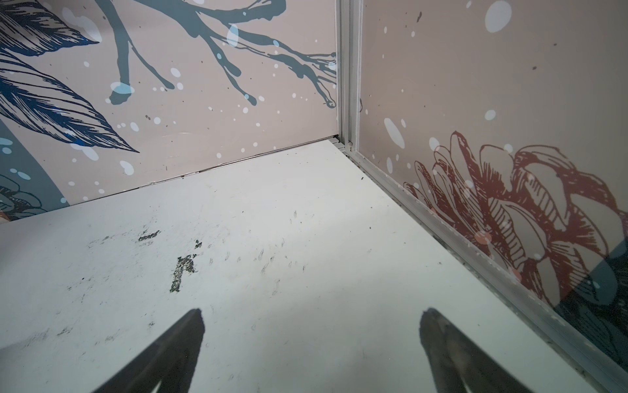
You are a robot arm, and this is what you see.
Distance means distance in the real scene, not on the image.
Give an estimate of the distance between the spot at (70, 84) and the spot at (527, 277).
26.5 inches.

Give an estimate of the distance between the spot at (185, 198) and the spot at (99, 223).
4.8 inches.

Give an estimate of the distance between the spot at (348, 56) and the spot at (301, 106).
5.1 inches.

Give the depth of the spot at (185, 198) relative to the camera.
14.3 inches.

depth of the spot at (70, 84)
13.5 inches.

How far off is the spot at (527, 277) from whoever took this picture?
9.7 inches.

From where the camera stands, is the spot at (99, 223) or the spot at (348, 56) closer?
The spot at (99, 223).

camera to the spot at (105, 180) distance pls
16.4 inches.

